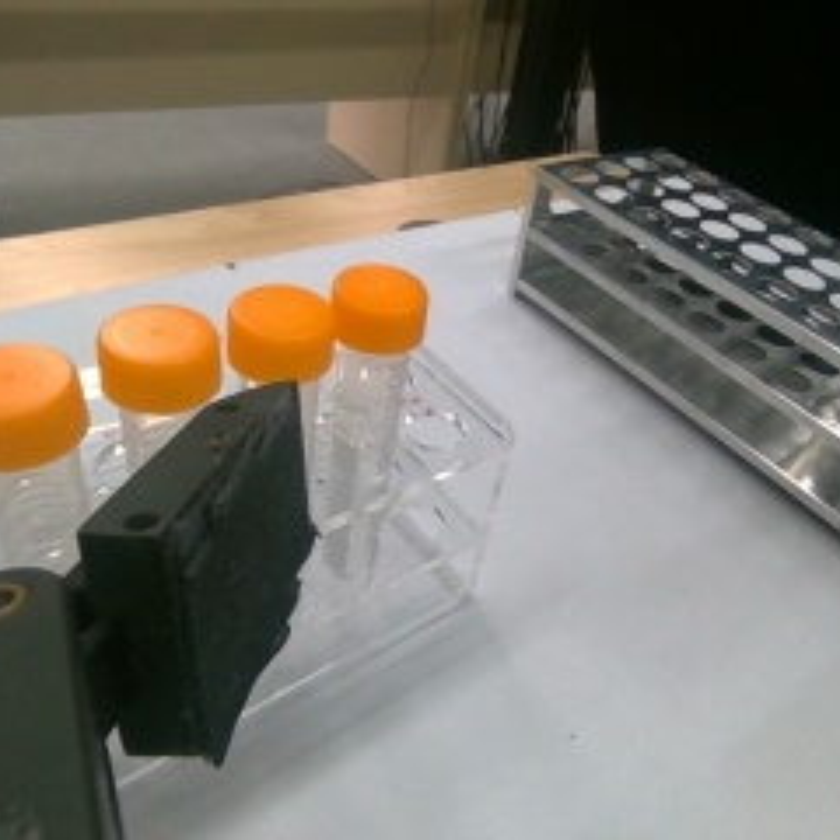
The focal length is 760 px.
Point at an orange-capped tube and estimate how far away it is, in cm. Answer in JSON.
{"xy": [159, 341], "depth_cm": 13.5}
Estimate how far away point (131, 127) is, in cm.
219.0
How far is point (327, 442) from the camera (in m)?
0.19
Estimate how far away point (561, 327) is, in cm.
39.8
